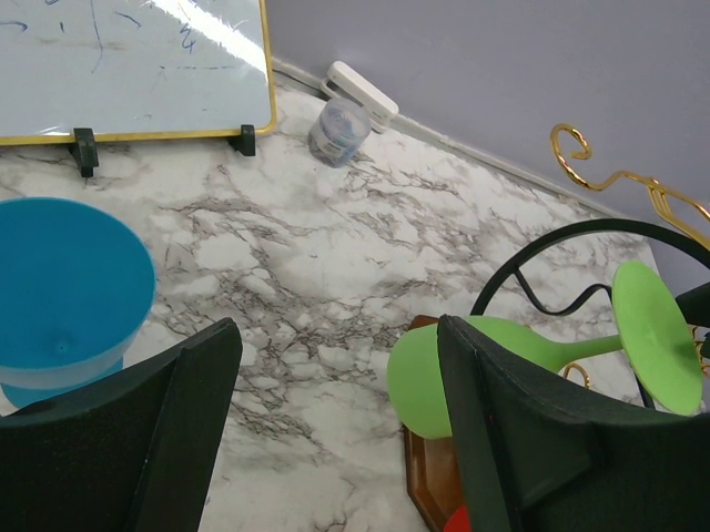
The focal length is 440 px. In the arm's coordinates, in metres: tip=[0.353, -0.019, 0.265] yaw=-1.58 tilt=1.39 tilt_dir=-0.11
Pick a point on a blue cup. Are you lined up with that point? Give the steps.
Blue cup: at (78, 274)
Spot straight below the gripper: (191, 426)
Gap right in the image ≈ -0.094 m
Gap up in the image ≈ 0.060 m
Image right, in the arm's axes = (cos(yaw), sin(yaw)) = (cos(-1.58), sin(-1.58)) = (-0.009, -1.000)
Image up, in the arm's axes = (-sin(yaw), cos(yaw)) = (1.000, -0.009)
Move = gap right × image right + gap up × image up = -0.094 × (-0.009, -1.000) + 0.060 × (1.000, -0.009) = (0.061, 0.093) m
Goal = tip + move = (0.353, -0.019) + (0.061, 0.093) = (0.414, 0.074) m
Distance to move = √(0.061² + 0.093²) = 0.111 m
Lined up (within 0.02 m)? 0.111 ≥ 0.02, so no
